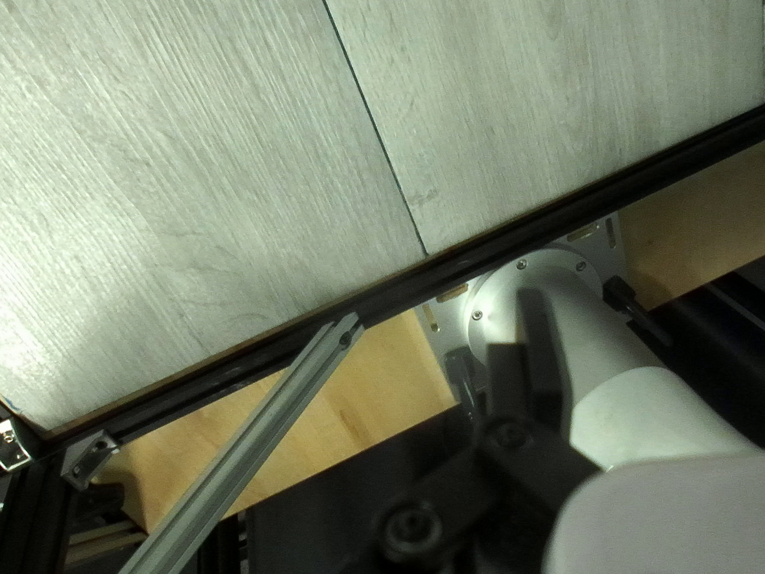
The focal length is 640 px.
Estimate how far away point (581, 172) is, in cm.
50.0
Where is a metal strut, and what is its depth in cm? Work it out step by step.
Location: (233, 464)
Endpoints: (209, 464), (242, 492)
Apparent size = sqrt((242 - 209)**2 + (492 - 464)**2) = 43 px
Real size ~ 2.6 cm
Depth = focal length * real size / apparent size = 640 * 2.6 / 43 = 38.7 cm
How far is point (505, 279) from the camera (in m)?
0.520
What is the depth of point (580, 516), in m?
0.079
